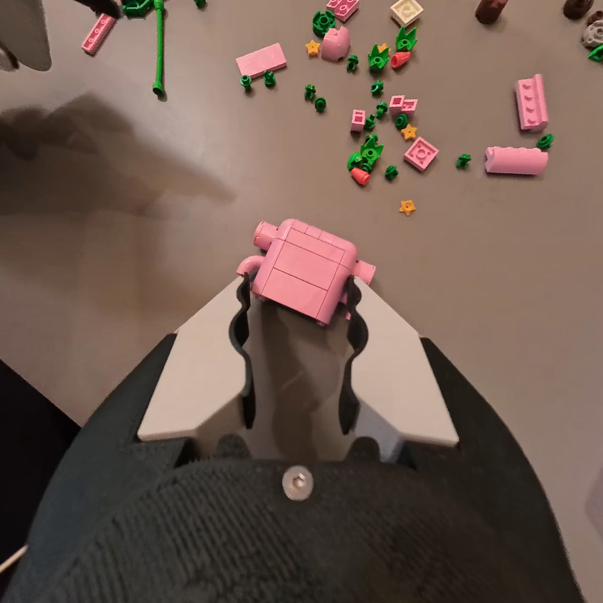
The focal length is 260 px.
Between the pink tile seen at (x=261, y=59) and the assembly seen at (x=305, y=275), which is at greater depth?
I'd go with the pink tile.

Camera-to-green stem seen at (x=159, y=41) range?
Around 18.2 centimeters.

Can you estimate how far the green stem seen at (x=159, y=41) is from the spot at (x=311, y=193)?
Best guess: 15.3 centimeters.

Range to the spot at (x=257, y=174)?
Depth: 17.8 centimeters.

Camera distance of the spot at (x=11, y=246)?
It's roughly 17.7 centimeters from the lens.

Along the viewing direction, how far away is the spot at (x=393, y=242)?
About 17.2 centimeters.

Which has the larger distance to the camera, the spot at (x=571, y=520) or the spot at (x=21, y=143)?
The spot at (x=21, y=143) is more distant.

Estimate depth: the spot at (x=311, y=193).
Maybe 17.6 centimeters.

